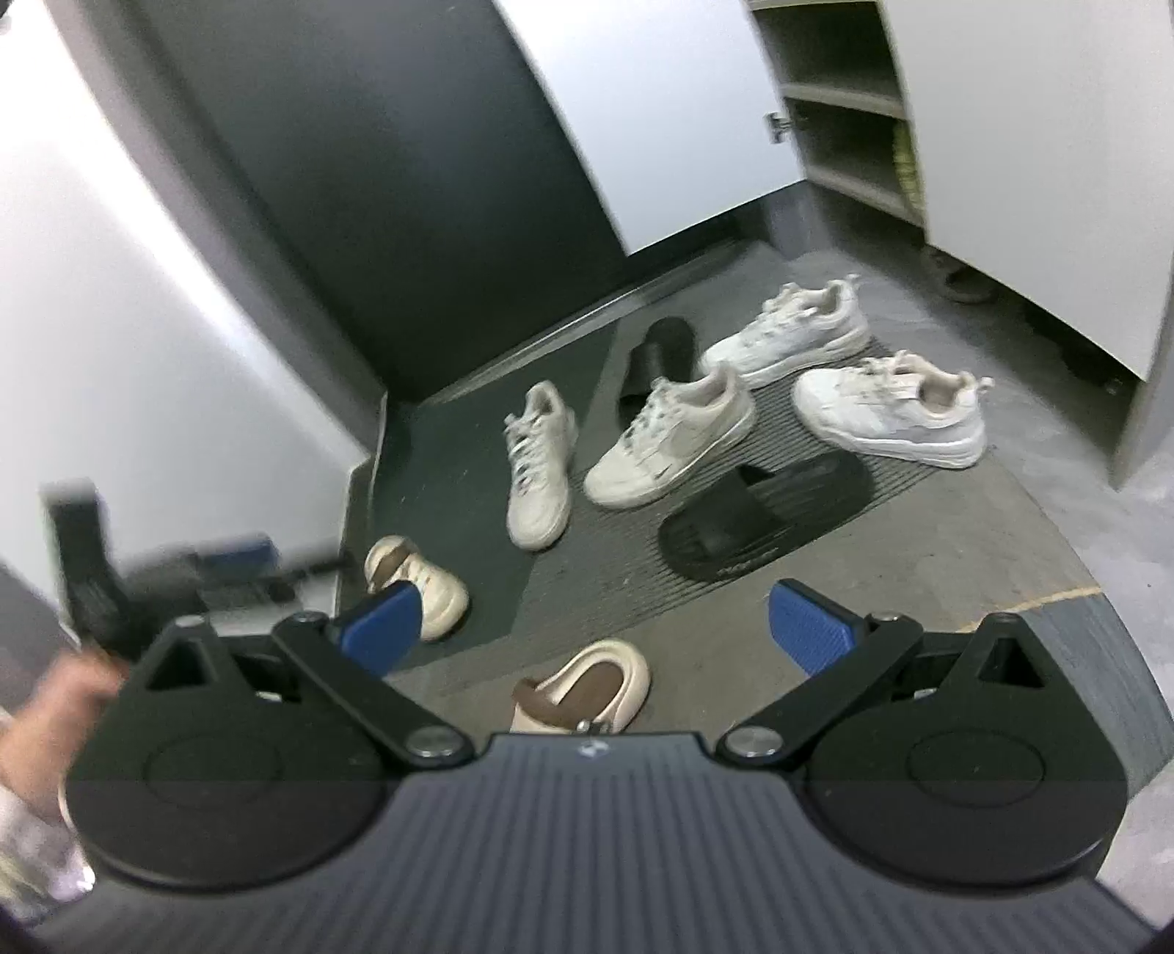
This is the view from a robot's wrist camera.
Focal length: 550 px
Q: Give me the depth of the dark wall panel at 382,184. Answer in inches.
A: about 37.0 in
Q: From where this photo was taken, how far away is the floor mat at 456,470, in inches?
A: about 40.9 in
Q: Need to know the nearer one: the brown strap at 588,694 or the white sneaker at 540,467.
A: the brown strap
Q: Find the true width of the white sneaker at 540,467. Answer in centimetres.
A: about 9.5 cm
